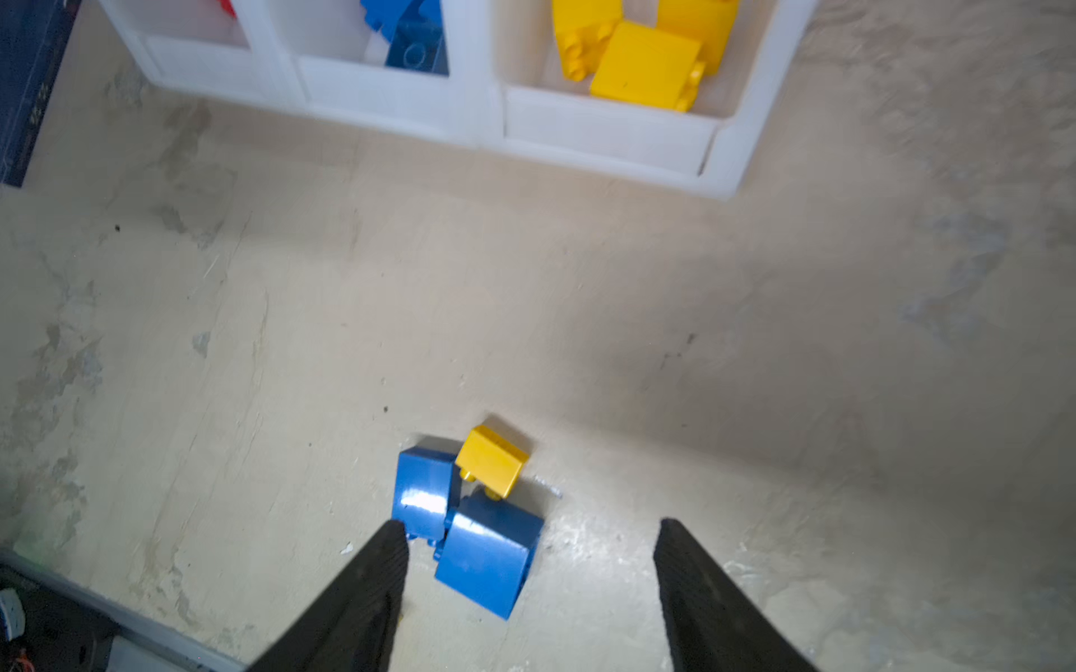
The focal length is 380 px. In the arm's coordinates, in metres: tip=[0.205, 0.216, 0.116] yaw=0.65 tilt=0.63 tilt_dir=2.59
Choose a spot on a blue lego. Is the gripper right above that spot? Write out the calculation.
Blue lego: at (491, 544)
Spot straight below the gripper: (580, 460)
Offset right in the picture ≈ -0.037 m
Offset up in the picture ≈ -0.029 m
Picture right, in the arm's axes = (cos(yaw), sin(yaw)) = (cos(0.65), sin(0.65)) = (0.796, 0.605)
Picture up, in the arm's axes = (-sin(yaw), cos(yaw)) = (-0.605, 0.796)
Move = offset right * picture right + offset up * picture up = -0.037 * (0.796, 0.605) + (-0.029) * (-0.605, 0.796) = (-0.012, -0.045) m
Target = tip + move = (0.205, 0.216) + (-0.012, -0.045) = (0.193, 0.171) m
Length of the move = sqrt((-0.012)^2 + (-0.045)^2) = 0.047 m
Lined up (within 0.02 m)? 0.047 >= 0.02, so no
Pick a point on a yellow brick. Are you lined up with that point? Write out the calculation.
Yellow brick: at (652, 68)
Spot straight below the gripper: (580, 460)
Offset right in the picture ≈ 0.039 m
Offset up in the picture ≈ 0.166 m
Picture right, in the arm's axes = (cos(yaw), sin(yaw)) = (cos(0.65), sin(0.65)) = (0.796, 0.605)
Picture up, in the arm's axes = (-sin(yaw), cos(yaw)) = (-0.605, 0.796)
Move = offset right * picture right + offset up * picture up = 0.039 * (0.796, 0.605) + 0.166 * (-0.605, 0.796) = (-0.069, 0.156) m
Target = tip + move = (0.205, 0.216) + (-0.069, 0.156) = (0.136, 0.372) m
Length of the move = sqrt((-0.069)^2 + 0.156^2) = 0.171 m
Lined up (within 0.02 m)? 0.171 >= 0.02, so no
